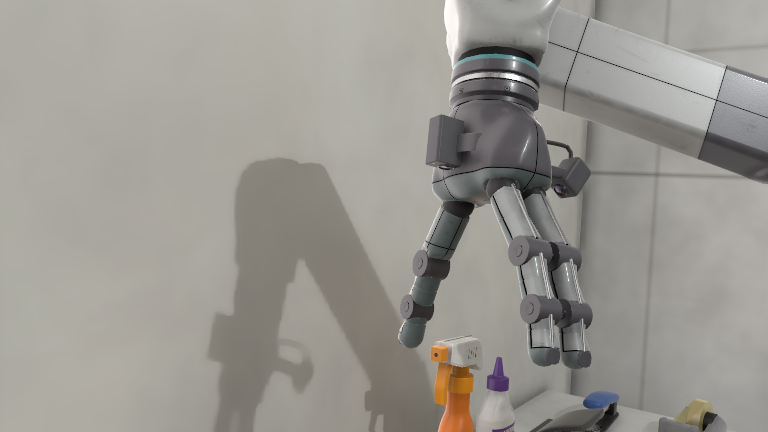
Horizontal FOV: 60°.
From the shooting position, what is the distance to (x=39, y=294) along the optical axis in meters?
0.484

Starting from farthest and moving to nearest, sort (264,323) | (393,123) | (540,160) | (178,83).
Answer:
(393,123) → (264,323) → (178,83) → (540,160)

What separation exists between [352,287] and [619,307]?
841 millimetres

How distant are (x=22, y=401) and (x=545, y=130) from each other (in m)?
1.014

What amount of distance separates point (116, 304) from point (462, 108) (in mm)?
319

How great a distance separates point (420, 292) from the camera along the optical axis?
0.474 meters

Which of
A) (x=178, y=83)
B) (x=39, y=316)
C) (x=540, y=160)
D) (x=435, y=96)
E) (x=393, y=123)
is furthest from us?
(x=435, y=96)

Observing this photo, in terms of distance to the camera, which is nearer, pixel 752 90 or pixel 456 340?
pixel 752 90

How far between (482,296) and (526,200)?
69.8cm

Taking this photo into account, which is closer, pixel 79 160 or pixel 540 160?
pixel 540 160

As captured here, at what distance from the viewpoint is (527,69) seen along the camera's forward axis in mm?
428

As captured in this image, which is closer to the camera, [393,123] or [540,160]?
[540,160]

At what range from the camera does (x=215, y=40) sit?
0.601m

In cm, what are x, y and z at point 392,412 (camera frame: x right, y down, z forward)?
(1.1, 26.2, 88.7)

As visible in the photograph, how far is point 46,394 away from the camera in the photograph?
0.493 meters

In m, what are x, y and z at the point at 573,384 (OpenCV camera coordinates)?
(0.423, 0.376, 1.485)

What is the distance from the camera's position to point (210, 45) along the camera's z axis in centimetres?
59.6

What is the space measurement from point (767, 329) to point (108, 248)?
1.222 metres

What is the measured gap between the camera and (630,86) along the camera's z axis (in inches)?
19.62

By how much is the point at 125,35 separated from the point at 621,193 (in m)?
1.150

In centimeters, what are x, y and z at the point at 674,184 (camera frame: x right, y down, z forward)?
(59.5, -6.5, 136.4)

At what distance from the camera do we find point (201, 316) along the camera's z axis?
60.9 centimetres

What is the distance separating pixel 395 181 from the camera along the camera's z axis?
2.808 feet
